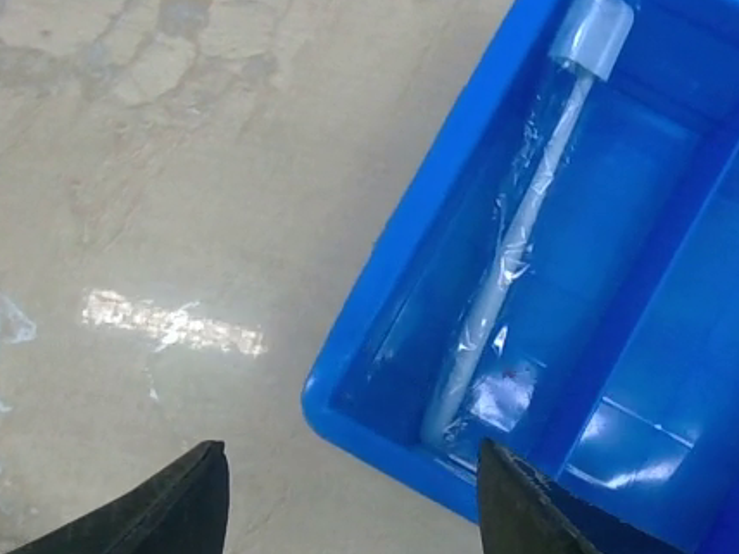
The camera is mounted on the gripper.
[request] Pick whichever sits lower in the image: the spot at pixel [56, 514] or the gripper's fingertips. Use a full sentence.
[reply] The spot at pixel [56, 514] is lower in the image.
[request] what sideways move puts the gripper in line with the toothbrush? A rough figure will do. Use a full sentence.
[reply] I need to move sideways to line up with the toothbrush, and the move is 85 millimetres right.
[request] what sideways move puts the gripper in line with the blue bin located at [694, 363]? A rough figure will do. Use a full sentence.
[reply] I need to move sideways to line up with the blue bin, and the move is 148 millimetres right.
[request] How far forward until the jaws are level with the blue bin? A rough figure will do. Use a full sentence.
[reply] Projected onto the approach axis, the distance from the fingertips to the blue bin comes to 110 millimetres.
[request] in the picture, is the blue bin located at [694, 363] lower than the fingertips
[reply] No.
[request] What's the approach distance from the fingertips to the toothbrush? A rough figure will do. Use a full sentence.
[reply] Counting only the direction the gripper points, the toothbrush is ahead of the jaw tips by 162 millimetres.
